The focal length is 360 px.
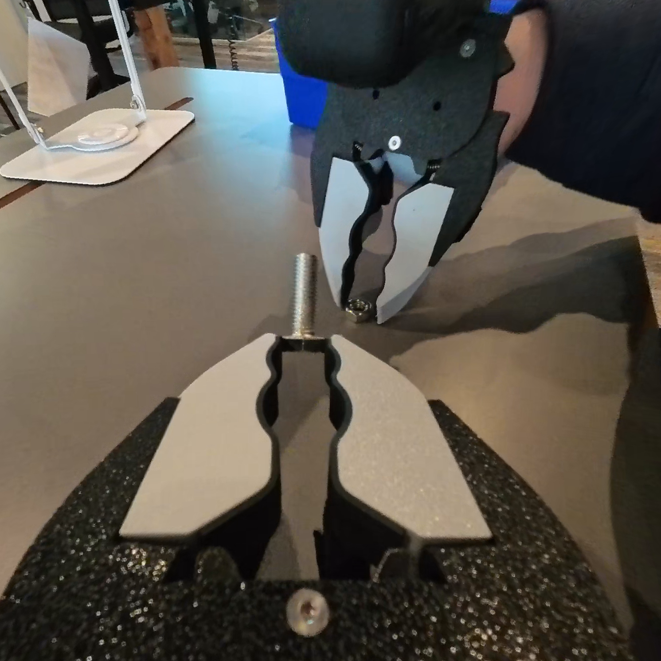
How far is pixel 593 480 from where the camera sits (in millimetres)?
180

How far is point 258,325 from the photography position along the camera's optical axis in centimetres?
25.1

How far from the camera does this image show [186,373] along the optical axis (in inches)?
8.67

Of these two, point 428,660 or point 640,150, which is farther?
point 640,150

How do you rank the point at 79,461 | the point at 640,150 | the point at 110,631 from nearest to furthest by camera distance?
the point at 110,631
the point at 79,461
the point at 640,150

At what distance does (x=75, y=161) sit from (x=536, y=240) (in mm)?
508

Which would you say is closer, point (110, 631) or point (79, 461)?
point (110, 631)

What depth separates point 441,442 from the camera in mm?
82

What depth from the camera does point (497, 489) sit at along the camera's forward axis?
0.072 m

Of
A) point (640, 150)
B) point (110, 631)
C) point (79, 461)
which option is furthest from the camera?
point (640, 150)

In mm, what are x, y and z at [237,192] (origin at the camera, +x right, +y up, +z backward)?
(-100, 142, -385)

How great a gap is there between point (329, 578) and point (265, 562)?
0.094ft

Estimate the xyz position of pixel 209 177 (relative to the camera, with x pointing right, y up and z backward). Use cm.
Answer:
(-13.7, 16.6, -40.7)

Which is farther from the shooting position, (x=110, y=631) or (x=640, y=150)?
(x=640, y=150)

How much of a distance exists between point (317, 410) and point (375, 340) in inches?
2.63

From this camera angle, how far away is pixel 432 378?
0.728 feet

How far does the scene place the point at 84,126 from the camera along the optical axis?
506mm

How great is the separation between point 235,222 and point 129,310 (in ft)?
0.444

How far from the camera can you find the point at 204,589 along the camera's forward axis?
4.7 centimetres

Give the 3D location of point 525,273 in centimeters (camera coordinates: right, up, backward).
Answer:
(14.8, 4.1, -29.4)

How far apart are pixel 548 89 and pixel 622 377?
6.54 inches

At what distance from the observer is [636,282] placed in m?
0.288

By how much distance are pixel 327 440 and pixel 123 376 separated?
13.7 cm
